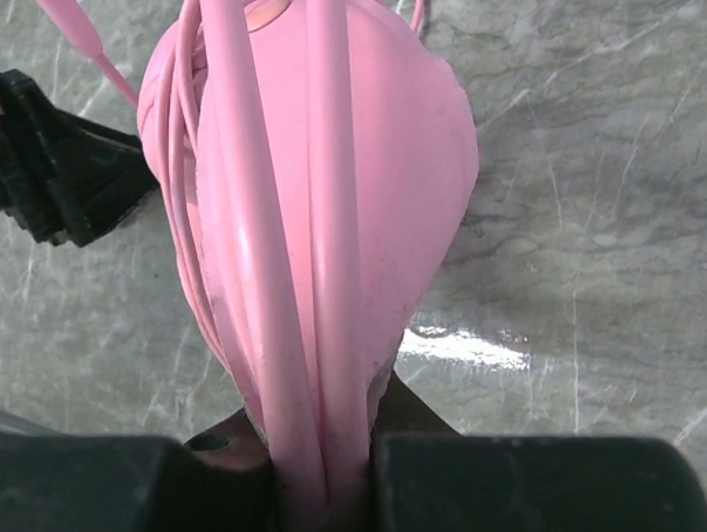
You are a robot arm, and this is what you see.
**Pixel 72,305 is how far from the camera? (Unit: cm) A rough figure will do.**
It's about 47 cm away.

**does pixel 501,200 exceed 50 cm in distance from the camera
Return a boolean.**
False

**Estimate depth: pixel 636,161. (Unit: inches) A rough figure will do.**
Somewhere near 10 in.

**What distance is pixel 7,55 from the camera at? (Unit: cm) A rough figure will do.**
It's roughly 48 cm from the lens.

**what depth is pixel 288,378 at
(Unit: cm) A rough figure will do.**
I'd estimate 6 cm.

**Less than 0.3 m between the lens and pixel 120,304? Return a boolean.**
False

